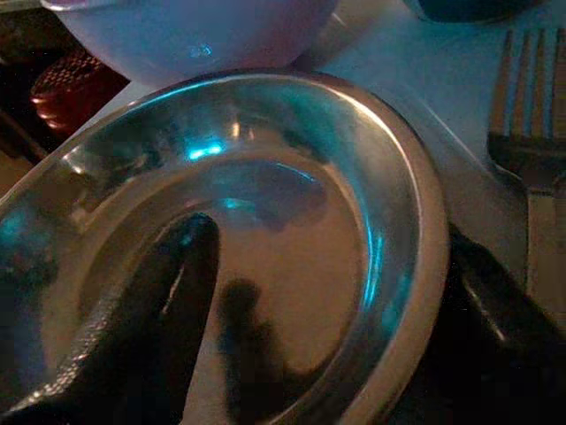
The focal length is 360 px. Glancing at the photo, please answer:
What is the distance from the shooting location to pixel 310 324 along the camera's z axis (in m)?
0.097

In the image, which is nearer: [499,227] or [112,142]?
[499,227]

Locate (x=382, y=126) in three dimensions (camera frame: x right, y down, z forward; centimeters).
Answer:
(2.8, -2.2, 9.8)

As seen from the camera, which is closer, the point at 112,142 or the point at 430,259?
the point at 430,259

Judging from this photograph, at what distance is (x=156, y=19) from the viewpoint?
0.124 m

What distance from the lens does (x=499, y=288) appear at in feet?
0.212

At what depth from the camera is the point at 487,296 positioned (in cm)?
6.3

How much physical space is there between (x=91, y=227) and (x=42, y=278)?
0.026 metres

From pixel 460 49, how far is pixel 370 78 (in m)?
0.038

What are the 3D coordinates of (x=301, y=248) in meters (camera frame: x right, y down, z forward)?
(0.006, 0.013, 0.116)

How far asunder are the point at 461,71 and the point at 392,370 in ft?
0.416

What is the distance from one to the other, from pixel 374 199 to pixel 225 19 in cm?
8.2

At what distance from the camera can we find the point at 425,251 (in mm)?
68

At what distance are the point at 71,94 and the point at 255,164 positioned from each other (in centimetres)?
93.0

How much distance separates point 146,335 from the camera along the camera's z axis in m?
0.060

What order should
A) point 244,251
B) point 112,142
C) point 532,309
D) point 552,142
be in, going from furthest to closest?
point 112,142 → point 244,251 → point 552,142 → point 532,309

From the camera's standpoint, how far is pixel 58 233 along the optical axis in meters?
0.142

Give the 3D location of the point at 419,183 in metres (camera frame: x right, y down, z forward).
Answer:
(0.032, -0.005, 0.082)

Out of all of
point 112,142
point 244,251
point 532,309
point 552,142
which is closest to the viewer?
point 532,309

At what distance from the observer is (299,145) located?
0.439ft

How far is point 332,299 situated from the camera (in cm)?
10.0

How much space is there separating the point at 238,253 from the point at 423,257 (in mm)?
70

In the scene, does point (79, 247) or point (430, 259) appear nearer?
point (430, 259)
